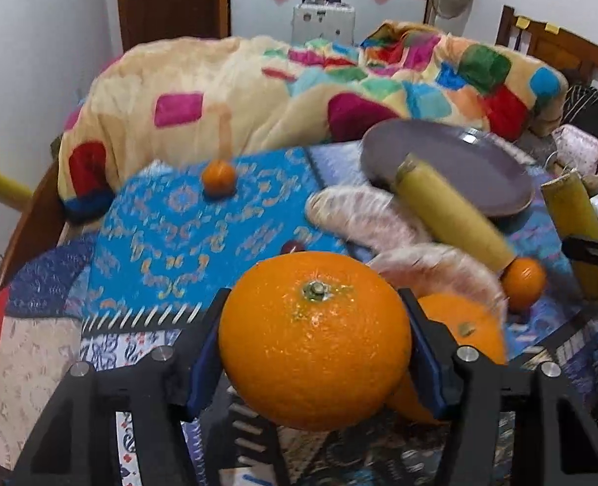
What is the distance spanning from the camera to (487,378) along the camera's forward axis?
61 mm

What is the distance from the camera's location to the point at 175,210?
25.6cm

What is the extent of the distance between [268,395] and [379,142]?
29.4 centimetres

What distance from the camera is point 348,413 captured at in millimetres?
73

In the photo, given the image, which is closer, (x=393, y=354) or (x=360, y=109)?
(x=393, y=354)

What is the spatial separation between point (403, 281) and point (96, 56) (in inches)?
100.59

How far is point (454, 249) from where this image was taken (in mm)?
177

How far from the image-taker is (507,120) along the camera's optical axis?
545 mm

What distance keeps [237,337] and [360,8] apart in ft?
7.384

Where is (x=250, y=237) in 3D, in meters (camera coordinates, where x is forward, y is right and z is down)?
(0.231, -0.037, -0.004)

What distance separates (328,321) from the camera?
0.252 ft

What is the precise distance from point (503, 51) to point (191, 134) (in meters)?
0.787

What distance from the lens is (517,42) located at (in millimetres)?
1040

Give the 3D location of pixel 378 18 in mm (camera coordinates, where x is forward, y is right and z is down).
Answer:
(1644, 543, -1570)

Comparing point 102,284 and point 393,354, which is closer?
point 393,354

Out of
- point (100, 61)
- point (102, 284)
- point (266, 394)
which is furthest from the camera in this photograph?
point (100, 61)

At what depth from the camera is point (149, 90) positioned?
0.490m

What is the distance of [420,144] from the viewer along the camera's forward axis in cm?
32.4

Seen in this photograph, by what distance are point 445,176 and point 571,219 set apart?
147 mm

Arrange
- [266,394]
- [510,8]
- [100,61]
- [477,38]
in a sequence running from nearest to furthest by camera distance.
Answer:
[266,394] < [510,8] < [477,38] < [100,61]

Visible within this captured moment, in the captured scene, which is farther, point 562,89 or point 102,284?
point 562,89

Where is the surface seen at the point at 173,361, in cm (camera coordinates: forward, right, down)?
(7.2, -3.4, 3.2)

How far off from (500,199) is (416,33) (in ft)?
2.965
